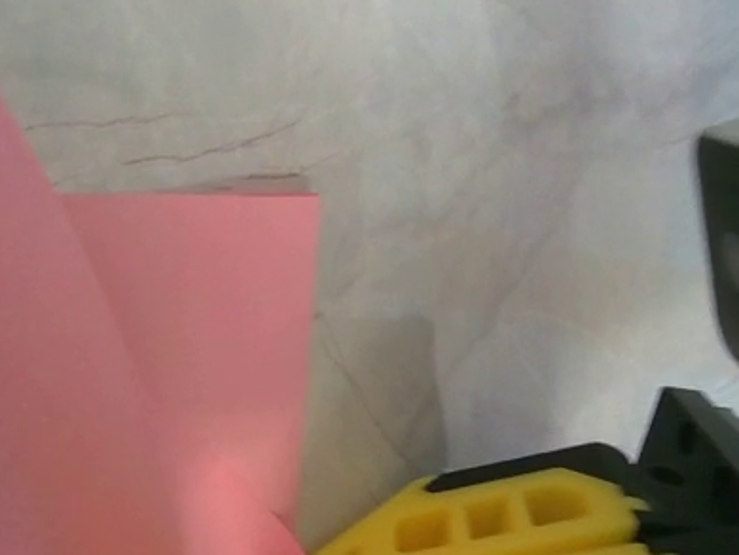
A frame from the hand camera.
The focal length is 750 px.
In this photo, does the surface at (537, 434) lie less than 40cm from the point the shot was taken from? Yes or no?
Yes
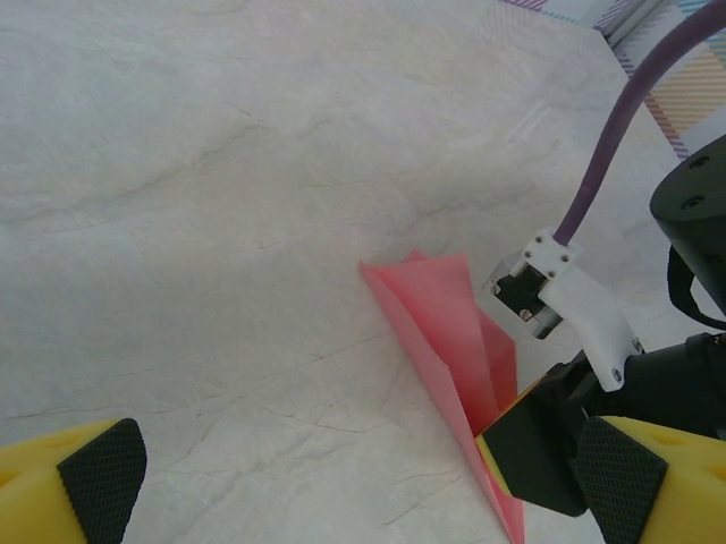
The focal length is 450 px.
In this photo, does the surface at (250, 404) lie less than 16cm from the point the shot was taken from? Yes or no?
No
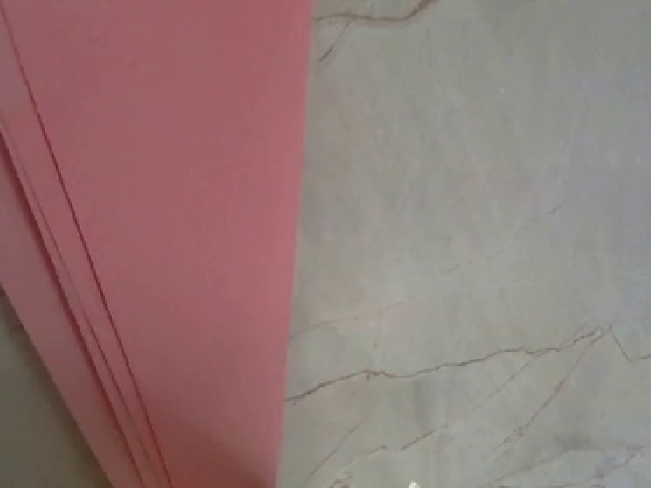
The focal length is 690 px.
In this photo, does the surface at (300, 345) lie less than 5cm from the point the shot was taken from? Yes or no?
No
